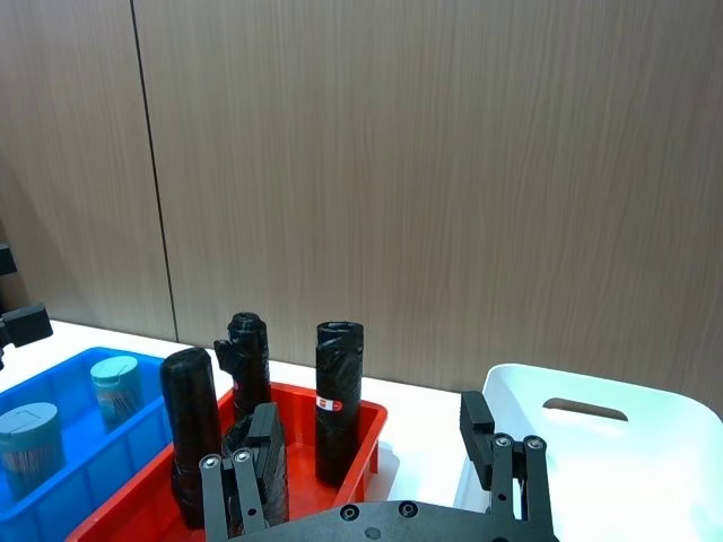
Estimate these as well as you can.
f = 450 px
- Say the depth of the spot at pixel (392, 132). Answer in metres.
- I'd estimate 0.540 metres.
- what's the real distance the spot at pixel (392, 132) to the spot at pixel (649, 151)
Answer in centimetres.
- ~27.8 centimetres
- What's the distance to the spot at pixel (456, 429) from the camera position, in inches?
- 21.3 inches or so.
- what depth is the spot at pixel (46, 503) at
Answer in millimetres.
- 353 millimetres, roughly.
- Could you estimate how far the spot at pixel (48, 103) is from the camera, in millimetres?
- It's 677 millimetres away.
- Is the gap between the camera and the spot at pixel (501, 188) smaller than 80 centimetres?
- yep
